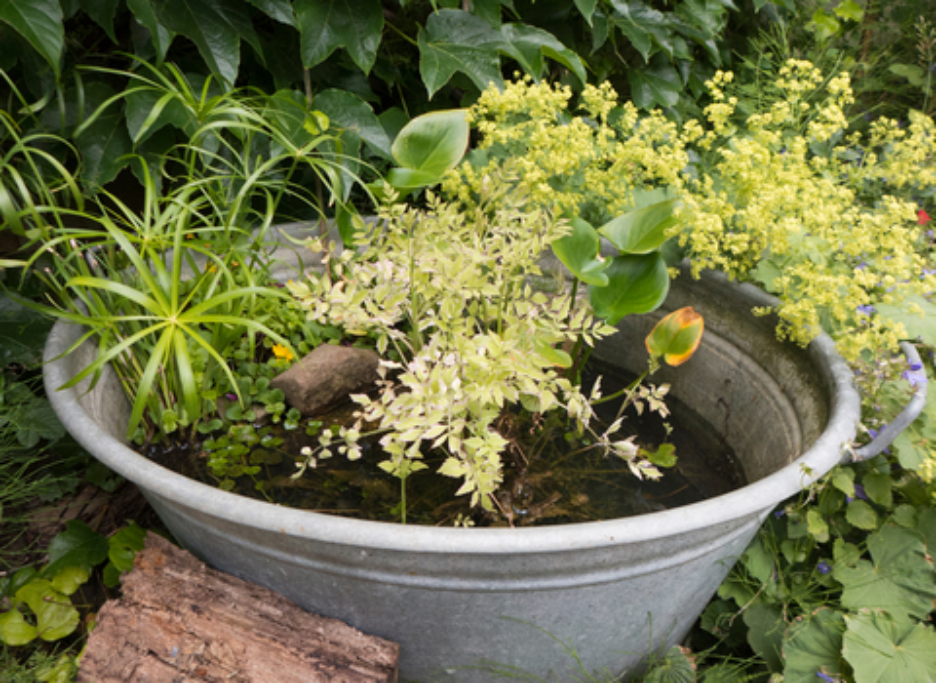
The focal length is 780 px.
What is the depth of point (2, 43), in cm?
94.5
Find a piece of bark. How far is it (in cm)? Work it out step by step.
Location: (328, 377)
Edges: (283, 393), (379, 360)
Span in the image = √((379 − 283)² + (393 − 360)²) = 102 px
Actual span ≈ 13.1 cm
Depth = focal length × actual span ÷ span in the image = 780 × 13.1 ÷ 102 = 100.2 cm
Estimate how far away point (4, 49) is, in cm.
94.5
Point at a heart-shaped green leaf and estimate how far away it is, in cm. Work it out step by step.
Location: (630, 285)
Edges: (595, 313), (665, 262)
Span in the image = √((665 − 595)² + (313 − 262)²) = 87 px
Actual span ≈ 10.0 cm
Depth = focal length × actual span ÷ span in the image = 780 × 10.0 ÷ 87 = 89.7 cm
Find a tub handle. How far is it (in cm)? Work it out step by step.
Location: (899, 418)
Edges: (866, 459), (921, 361)
Span in the image = √((921 − 866)² + (459 − 361)²) = 112 px
Actual span ≈ 11.1 cm
Depth = focal length × actual span ÷ span in the image = 780 × 11.1 ÷ 112 = 77.3 cm
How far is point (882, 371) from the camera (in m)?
0.848
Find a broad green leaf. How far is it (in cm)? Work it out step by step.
Location: (459, 49)
Edges: (418, 40), (500, 59)
Span in the image = √((500 − 418)² + (59 − 40)²) = 84 px
Actual span ≈ 11.8 cm
Depth = focal length × actual span ÷ span in the image = 780 × 11.8 ÷ 84 = 109.6 cm
